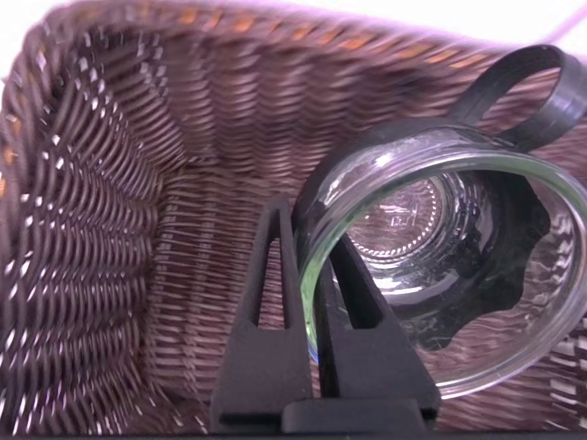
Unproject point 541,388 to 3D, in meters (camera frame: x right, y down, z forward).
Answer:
(0.135, 0.092, 0.222)

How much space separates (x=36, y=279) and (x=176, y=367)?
0.315 feet

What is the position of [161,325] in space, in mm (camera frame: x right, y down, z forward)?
(-69, 56, 203)

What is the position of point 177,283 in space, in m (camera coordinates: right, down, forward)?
(-0.062, 0.034, 0.207)

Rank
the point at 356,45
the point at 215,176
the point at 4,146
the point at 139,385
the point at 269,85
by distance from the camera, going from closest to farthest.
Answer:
1. the point at 4,146
2. the point at 356,45
3. the point at 269,85
4. the point at 139,385
5. the point at 215,176

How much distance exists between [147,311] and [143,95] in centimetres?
11.1

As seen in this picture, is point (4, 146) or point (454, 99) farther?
point (454, 99)

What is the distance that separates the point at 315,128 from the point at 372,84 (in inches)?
1.49

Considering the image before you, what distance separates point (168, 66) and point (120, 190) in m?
0.062

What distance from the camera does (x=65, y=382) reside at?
0.475 feet

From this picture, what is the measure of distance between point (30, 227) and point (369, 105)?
135 mm

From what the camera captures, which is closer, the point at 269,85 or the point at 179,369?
the point at 269,85

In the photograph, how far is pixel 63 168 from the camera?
136 mm

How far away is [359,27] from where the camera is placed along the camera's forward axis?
138 millimetres

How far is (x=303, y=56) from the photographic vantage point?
5.60 inches

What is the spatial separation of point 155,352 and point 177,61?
0.143 m

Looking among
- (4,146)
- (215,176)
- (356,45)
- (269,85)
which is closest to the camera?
(4,146)

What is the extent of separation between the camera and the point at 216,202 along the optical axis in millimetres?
218

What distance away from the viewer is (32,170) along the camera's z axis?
0.400ft

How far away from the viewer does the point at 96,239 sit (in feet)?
0.524

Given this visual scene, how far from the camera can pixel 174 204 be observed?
0.702ft

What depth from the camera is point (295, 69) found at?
0.488 ft

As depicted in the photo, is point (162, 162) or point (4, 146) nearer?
point (4, 146)
